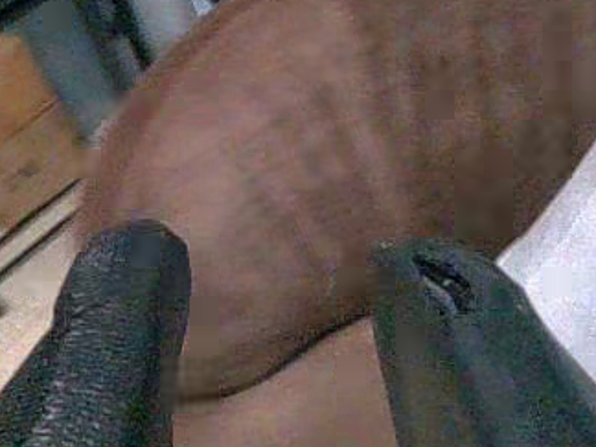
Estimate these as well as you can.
Q: Say the depth of the surface at (563, 67). (in meters) A rough figure will do. Return JSON.
A: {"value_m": 0.61}
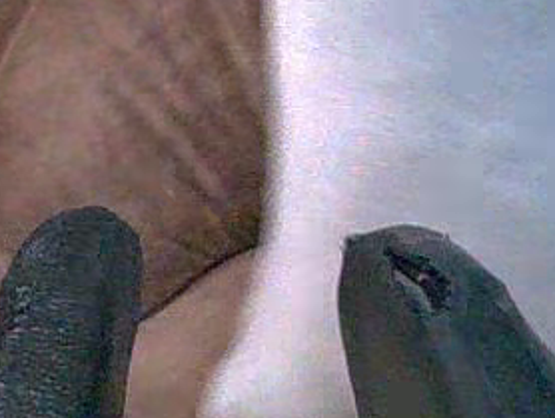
Q: Say the depth of the surface at (74, 351). (in meters) A rough figure will do. Return JSON.
A: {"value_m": 0.07}
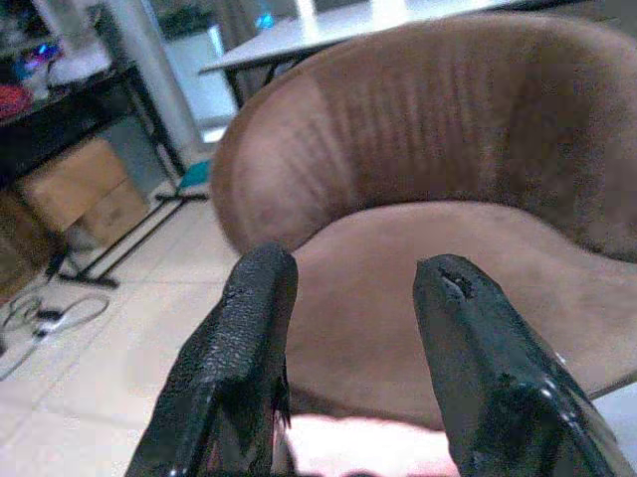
Q: Say the depth of the surface at (332, 460). (in meters) A rough figure will do. Return JSON.
A: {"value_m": 0.59}
